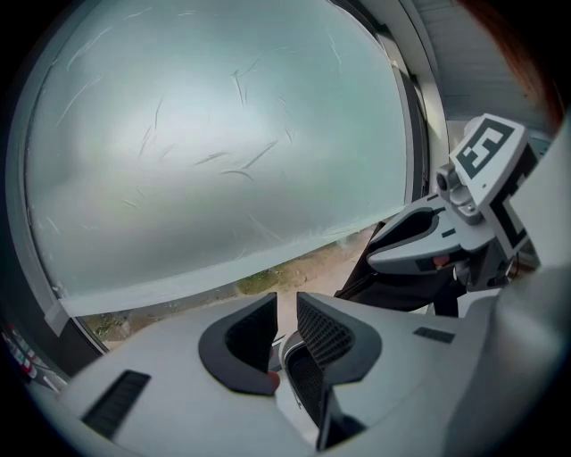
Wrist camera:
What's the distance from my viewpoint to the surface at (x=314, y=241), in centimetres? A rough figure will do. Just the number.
35
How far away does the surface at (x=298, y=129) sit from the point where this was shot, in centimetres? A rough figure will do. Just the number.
25
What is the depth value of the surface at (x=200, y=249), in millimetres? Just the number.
204
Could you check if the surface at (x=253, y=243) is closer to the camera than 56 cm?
Yes.
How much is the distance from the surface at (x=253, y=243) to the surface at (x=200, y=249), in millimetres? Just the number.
97
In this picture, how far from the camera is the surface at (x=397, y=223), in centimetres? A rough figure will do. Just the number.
14
